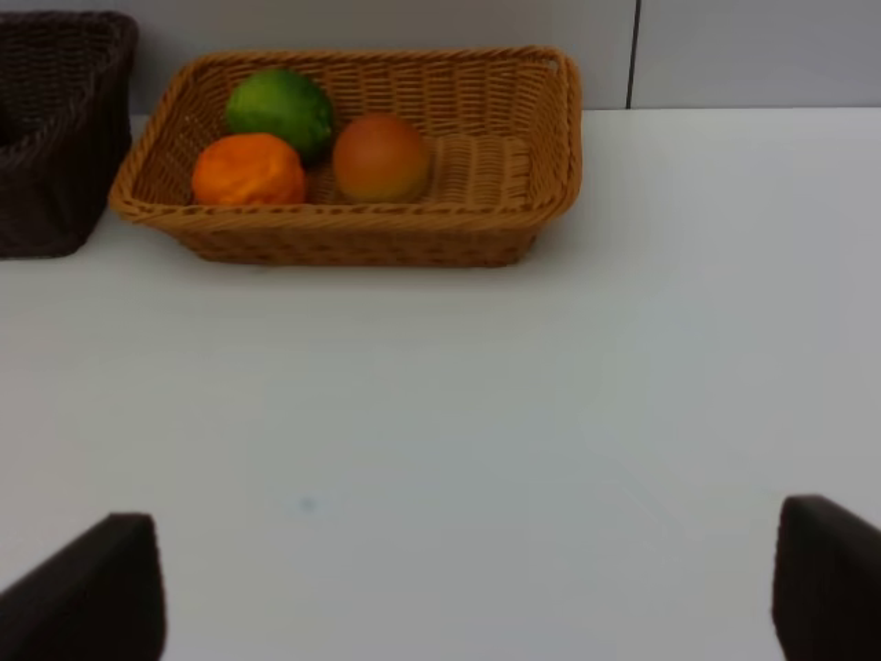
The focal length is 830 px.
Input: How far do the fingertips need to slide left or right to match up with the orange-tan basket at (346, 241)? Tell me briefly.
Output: From here, 0.062 meters left.
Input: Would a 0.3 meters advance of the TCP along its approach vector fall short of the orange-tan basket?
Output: Yes.
